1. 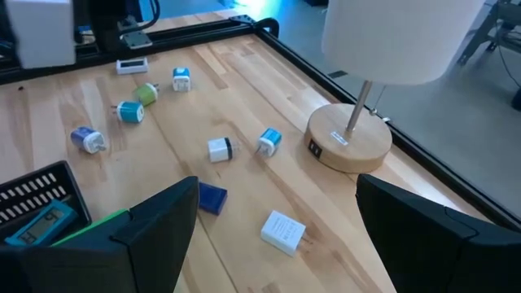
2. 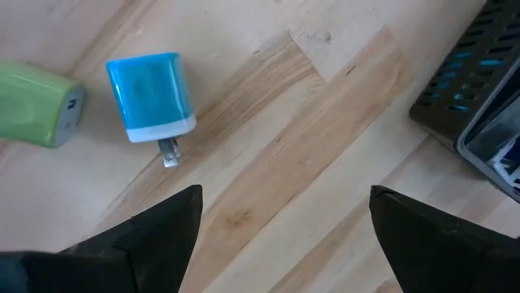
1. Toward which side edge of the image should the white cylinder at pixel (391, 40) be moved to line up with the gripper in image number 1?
left
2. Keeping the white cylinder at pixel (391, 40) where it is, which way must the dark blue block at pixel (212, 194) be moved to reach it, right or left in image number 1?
right
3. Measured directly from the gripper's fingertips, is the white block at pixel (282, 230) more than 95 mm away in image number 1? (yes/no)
Yes.
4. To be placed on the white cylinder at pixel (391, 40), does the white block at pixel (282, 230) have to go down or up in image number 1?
up
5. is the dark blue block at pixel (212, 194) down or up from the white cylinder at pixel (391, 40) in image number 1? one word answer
down
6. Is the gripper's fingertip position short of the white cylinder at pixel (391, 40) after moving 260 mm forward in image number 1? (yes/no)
No.
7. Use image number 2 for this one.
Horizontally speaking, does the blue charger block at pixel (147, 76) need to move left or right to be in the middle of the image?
right
